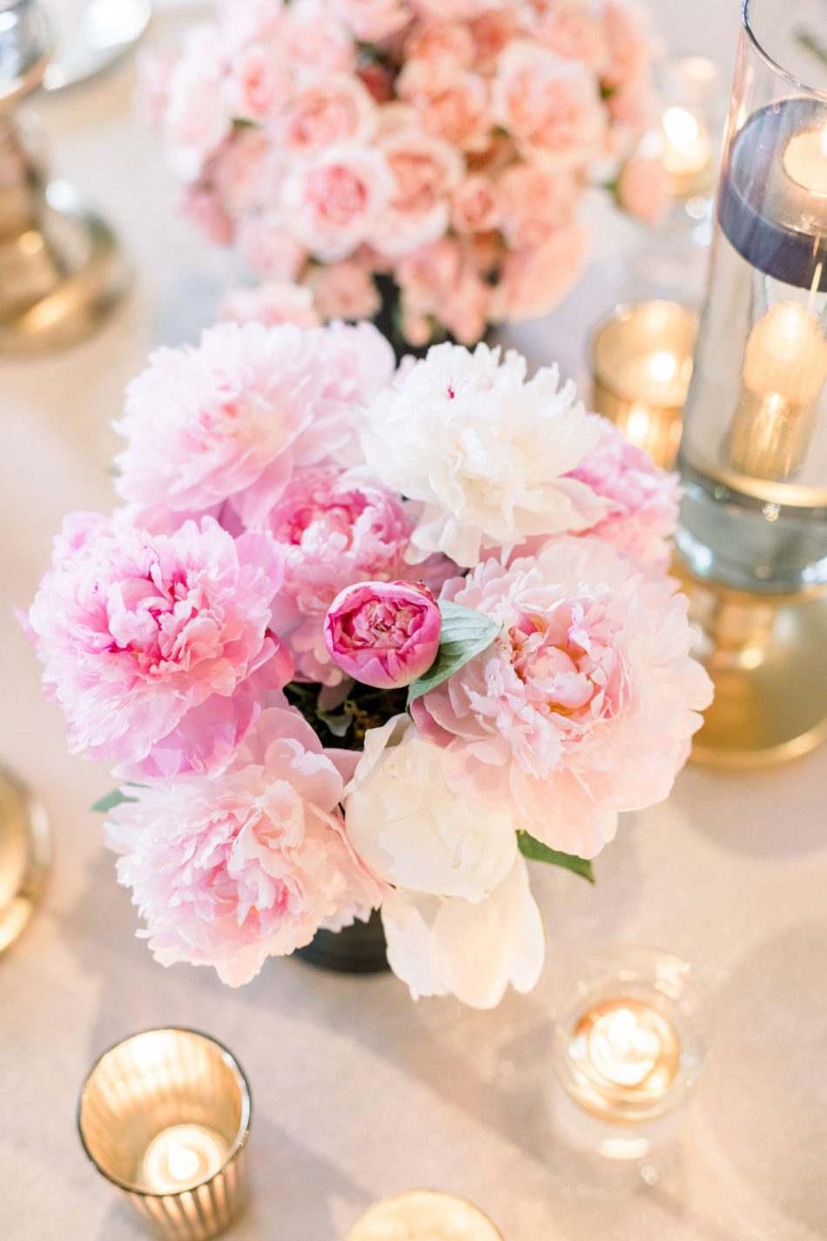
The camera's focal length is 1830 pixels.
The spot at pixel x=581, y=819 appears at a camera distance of 70.0 centimeters.
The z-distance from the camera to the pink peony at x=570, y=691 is 67.2 centimeters.
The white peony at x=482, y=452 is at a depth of 71.3 centimeters.
